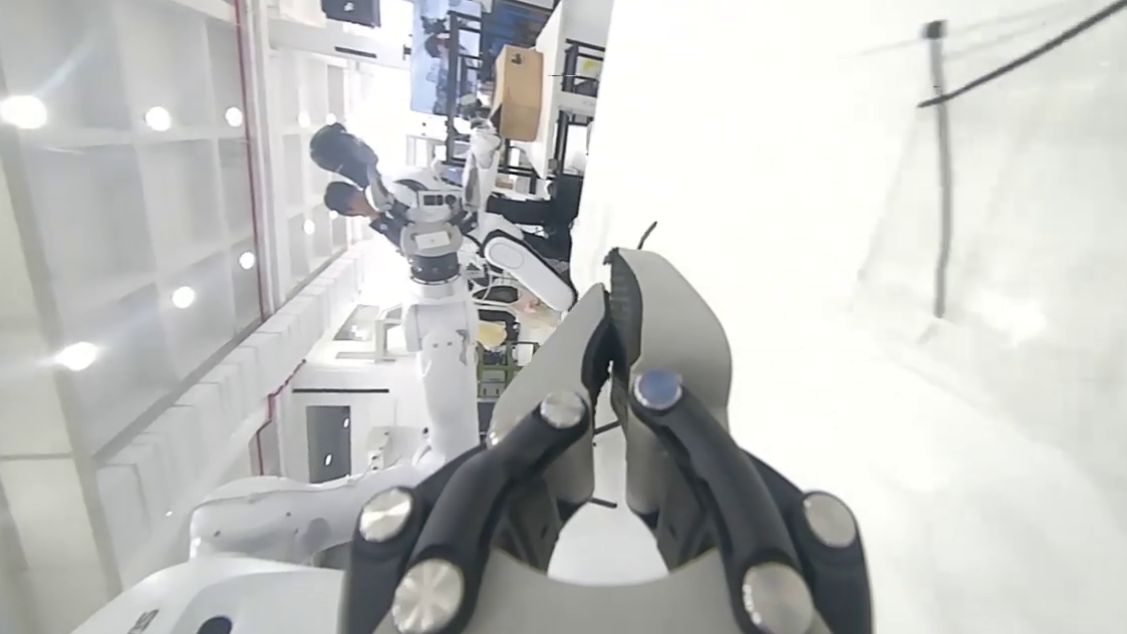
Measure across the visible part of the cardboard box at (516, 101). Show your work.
Physical size ≈ 32.6 cm
Edges: (514, 140), (519, 47)
Apparent size = √((519 − 514)² + (140 − 47)²) = 93 px
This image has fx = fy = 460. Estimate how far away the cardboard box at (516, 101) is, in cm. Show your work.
Distance from the camera = focal length × physical size ÷ apparent size = 460 × 32.6 ÷ 93 = 161.2 cm
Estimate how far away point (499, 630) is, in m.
0.054
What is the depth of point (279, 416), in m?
4.686
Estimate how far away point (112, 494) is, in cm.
305.8
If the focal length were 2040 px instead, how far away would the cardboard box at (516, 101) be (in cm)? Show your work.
Distance from the camera = focal length × physical size ÷ apparent size = 2040 × 32.6 ÷ 93 = 715.1 cm
